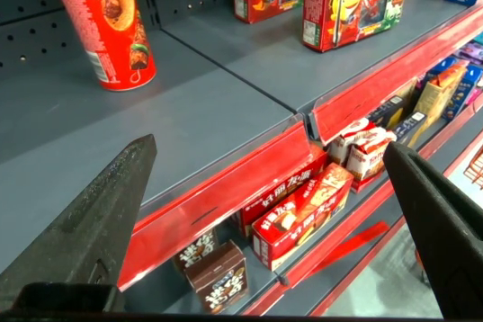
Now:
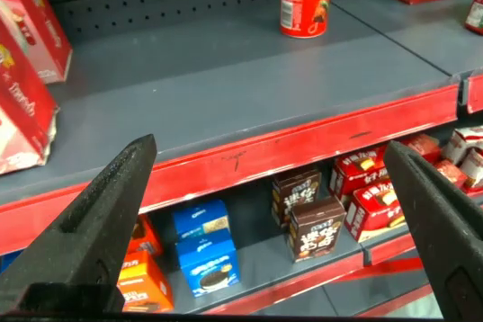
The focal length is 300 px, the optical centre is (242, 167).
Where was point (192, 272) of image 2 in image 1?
out of view
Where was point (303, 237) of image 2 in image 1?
[208, 298]
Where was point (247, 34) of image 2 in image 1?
[57, 96]
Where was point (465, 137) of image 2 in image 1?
[344, 135]
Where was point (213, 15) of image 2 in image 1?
[12, 74]
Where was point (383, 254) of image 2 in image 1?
[300, 274]
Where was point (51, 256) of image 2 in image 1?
on the gripper
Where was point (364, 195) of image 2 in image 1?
[263, 226]
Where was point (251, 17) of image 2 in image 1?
[65, 69]
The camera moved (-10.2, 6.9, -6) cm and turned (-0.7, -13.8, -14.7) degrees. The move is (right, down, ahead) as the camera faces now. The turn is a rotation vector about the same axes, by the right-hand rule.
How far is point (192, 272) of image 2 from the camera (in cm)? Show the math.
In image 1: out of view, so can't triangulate
Depth by eye ≈ 51.6 cm
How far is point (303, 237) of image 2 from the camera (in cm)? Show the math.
In image 1: (208, 298)
Lens distortion: small
With the camera's turn undone = (208, 298) rotated by (0.7, 13.8, 14.7) degrees = (248, 289)
Shift in x = 248 - 303 = -55 px
Pixels from centre = 248 - 242 = 6 px
Depth = (focal length * move right - pixels from centre * move ahead) / shift = (300 * (-10.2) - 6 * (-6)) / (-55) = (-3060 - (-36)) / (-55) = -3024 / (-55) = 55.0 cm
